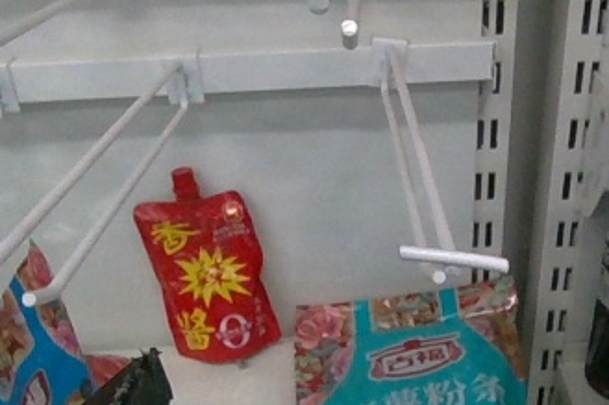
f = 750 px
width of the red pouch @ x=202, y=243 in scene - 9cm
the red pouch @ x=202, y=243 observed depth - 62cm
